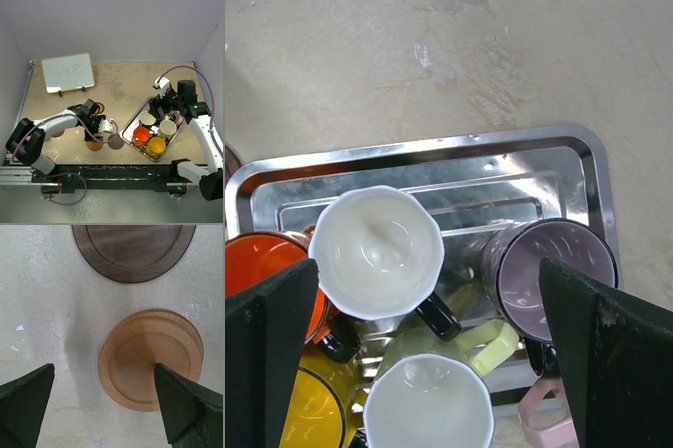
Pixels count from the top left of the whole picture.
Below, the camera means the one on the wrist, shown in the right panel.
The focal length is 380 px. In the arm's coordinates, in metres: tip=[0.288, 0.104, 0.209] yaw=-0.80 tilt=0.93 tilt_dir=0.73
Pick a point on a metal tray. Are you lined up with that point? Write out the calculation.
Metal tray: pixel (577, 153)
Where the gripper would land if lowered straight down: (422, 252)
Offset right in the picture ≈ 0.149 m
Offset up in the picture ≈ 0.088 m
Picture right, in the arm's axes = (cos(yaw), sin(yaw)) = (cos(-0.80), sin(-0.80)) = (0.697, -0.717)
Picture up, in the arm's axes = (-sin(yaw), cos(yaw)) = (0.717, 0.697)
Move = offset right × picture right + offset up × picture up = 0.149 × (0.697, -0.717) + 0.088 × (0.717, 0.697) = (0.167, -0.045) m
Goal = tip + move = (0.288, 0.104) + (0.167, -0.045) = (0.455, 0.059) m
Distance to move = √(0.167² + (-0.045)²) = 0.173 m
Lined up (within 0.02 m)? 0.173 ≥ 0.02, so no
